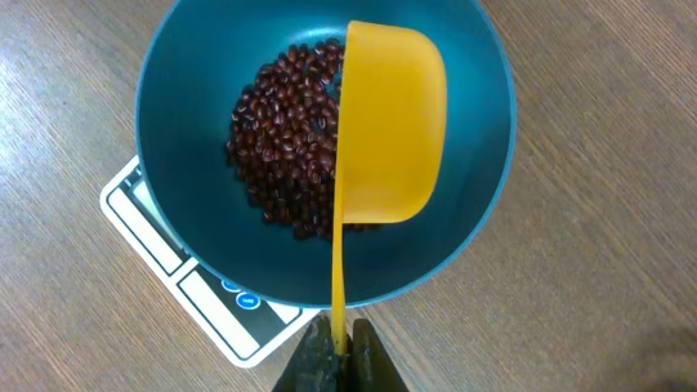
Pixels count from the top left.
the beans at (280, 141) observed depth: 0.24 m
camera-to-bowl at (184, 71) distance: 0.20 m
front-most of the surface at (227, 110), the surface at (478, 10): The surface at (478, 10)
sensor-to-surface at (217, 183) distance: 0.23 m
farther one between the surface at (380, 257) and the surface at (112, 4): The surface at (112, 4)
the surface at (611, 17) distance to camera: 0.28 m
